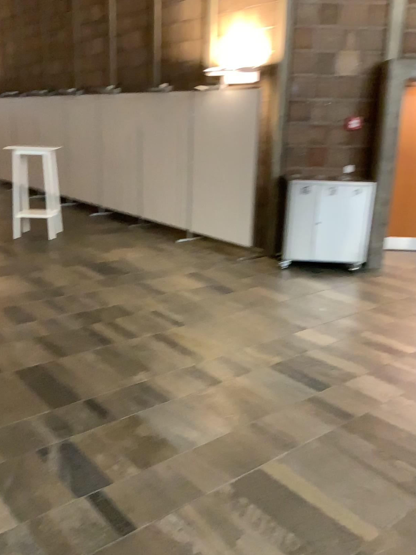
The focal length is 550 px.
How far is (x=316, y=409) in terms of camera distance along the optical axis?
10.3 ft

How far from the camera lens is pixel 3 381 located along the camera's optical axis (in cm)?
331

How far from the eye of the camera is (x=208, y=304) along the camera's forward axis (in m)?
4.84

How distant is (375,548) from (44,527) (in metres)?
1.29

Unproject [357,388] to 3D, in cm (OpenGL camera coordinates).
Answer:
(92, -69, -339)

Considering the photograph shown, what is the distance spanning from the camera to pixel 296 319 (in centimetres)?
455

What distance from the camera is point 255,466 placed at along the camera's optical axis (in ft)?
8.50

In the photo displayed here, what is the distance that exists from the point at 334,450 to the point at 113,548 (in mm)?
1211

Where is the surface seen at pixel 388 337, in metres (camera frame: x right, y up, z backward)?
(1.39, -0.46, -4.22)

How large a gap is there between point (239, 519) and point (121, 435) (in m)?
0.82

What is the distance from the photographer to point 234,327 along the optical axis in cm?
433

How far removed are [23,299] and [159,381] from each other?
196 centimetres

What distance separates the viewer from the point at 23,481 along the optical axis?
2.40m

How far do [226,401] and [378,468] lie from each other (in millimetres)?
926

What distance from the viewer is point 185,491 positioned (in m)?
2.39

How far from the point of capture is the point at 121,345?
12.8 ft

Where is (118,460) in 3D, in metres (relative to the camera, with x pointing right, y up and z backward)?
(-0.42, -0.87, -2.58)
